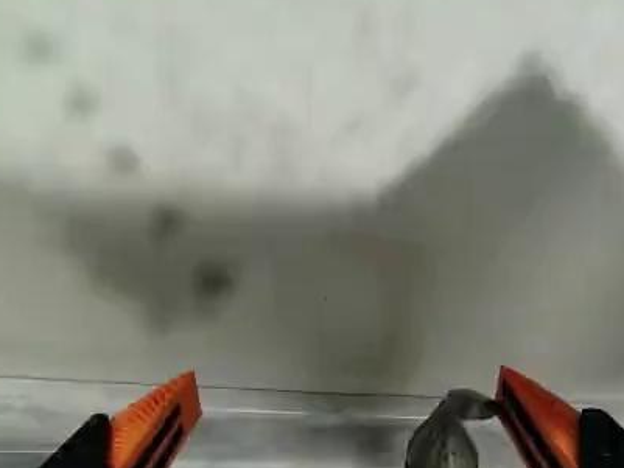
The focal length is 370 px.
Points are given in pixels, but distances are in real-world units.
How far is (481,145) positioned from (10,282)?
35.5 cm

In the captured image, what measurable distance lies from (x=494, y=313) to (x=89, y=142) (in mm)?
307

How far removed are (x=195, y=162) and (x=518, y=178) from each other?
0.199 meters

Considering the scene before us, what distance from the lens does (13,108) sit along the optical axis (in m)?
0.231

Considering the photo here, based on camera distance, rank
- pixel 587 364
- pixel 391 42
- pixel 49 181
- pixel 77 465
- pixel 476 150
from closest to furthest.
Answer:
pixel 77 465
pixel 391 42
pixel 476 150
pixel 49 181
pixel 587 364

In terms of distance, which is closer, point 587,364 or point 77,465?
point 77,465

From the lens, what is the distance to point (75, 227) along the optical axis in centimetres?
27.1

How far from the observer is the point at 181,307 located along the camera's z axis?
0.307 meters

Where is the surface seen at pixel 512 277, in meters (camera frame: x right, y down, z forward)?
(0.152, 0.033, 0.270)

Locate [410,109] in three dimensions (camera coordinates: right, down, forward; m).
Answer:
(0.055, -0.068, 0.216)

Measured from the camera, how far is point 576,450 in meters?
0.105

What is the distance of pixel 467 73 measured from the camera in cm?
20.5

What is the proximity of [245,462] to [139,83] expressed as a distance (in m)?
0.361

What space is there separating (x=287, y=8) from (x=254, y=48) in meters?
0.024

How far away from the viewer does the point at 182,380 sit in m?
0.166

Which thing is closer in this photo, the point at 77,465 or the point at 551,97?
the point at 77,465

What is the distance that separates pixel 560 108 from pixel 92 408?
0.444 meters

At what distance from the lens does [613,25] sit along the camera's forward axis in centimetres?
18.9

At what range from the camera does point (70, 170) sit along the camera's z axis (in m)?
0.249

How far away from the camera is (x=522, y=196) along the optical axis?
237mm

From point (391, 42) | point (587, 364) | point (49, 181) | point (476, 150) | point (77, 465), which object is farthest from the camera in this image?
point (587, 364)

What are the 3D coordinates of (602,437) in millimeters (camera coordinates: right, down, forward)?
(94, 65, 104)

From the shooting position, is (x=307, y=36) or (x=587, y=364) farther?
(x=587, y=364)
